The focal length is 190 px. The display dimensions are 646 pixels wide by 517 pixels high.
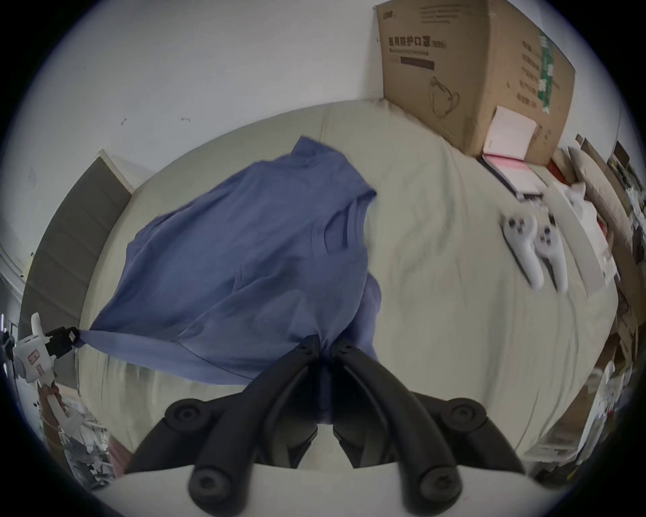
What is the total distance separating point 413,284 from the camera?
0.213 m

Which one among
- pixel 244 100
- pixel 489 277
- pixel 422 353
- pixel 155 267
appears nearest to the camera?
pixel 422 353

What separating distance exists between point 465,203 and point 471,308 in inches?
7.51

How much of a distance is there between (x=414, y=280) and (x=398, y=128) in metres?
0.474

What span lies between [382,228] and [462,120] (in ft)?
1.333

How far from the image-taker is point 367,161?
356 mm

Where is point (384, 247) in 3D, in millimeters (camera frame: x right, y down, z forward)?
(82, -15, 246)

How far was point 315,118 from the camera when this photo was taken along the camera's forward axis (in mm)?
555

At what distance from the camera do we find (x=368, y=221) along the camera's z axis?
273 millimetres

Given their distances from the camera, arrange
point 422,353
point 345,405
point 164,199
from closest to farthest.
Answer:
point 345,405, point 422,353, point 164,199

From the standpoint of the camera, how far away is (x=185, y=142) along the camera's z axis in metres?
0.675

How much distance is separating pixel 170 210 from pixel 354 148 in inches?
20.41

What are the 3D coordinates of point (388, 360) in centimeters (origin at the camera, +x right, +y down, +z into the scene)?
(6.8, 10.7, 17.5)

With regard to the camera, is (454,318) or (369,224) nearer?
(454,318)

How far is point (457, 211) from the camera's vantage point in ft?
0.846

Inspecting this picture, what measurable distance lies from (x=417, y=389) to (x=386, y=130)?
576mm

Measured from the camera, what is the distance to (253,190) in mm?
301

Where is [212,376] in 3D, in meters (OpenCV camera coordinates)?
(-0.123, 0.131, 0.163)

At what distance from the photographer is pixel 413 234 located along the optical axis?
9.80 inches

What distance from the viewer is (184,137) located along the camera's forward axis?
2.134 ft

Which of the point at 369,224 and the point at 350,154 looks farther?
the point at 350,154

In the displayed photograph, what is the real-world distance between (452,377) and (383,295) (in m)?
0.127

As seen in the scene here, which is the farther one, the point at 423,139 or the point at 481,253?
the point at 423,139
